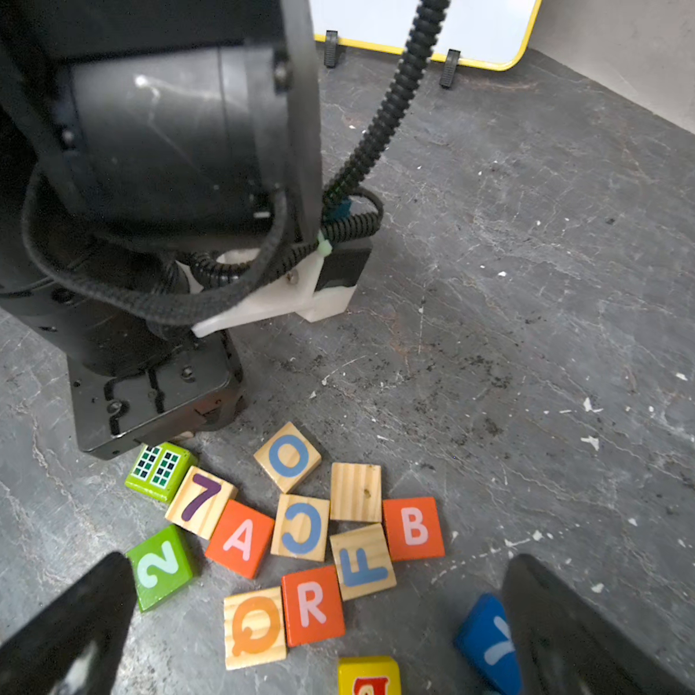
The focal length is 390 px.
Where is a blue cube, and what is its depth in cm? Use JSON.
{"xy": [482, 640], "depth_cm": 19.3}
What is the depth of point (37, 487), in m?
0.241
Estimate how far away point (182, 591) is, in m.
0.215
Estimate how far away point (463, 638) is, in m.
0.194
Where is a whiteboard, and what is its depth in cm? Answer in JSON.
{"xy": [486, 30], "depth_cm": 40.3}
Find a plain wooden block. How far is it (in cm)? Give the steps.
Position in the image: (354, 481)
Opposite edges: (331, 491), (381, 493)
Span in the image = √((381 - 331)² + (493 - 491)²) = 50 px
Real span ≈ 2.9 cm
Depth = focal length × real span / span in the image = 390 × 2.9 / 50 = 22.6 cm
